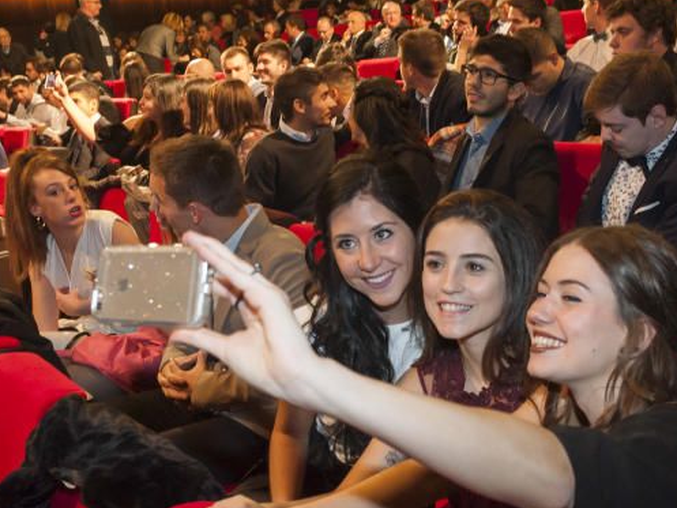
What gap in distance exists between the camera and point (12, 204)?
314 centimetres

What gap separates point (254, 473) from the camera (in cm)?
219

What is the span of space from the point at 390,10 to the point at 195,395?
5301 millimetres

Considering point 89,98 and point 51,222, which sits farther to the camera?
point 89,98

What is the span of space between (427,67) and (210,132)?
1094mm

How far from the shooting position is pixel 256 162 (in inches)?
151

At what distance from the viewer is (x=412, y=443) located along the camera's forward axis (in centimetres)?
79

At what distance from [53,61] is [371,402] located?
10.5 meters

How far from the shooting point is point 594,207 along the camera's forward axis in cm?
287

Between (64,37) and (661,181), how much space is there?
8.79 meters

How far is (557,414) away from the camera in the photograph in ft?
4.32

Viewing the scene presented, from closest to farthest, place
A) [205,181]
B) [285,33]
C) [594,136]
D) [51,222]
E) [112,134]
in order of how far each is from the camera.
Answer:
[205,181]
[51,222]
[594,136]
[112,134]
[285,33]

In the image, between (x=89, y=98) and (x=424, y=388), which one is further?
(x=89, y=98)

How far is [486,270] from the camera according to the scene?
1.57 metres

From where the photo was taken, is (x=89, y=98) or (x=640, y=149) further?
(x=89, y=98)

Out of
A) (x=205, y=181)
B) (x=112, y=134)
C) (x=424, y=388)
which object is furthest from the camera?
(x=112, y=134)

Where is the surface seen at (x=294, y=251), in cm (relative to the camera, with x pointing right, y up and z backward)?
(-11, 1, -232)

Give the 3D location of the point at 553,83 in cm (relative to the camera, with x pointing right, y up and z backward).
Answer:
(94, 74, -388)

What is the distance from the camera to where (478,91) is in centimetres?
313

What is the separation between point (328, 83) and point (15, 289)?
1841 mm

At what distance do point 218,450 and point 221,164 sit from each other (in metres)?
0.73

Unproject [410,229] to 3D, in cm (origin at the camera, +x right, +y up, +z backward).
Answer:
(15, 5, -185)

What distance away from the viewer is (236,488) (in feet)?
6.93
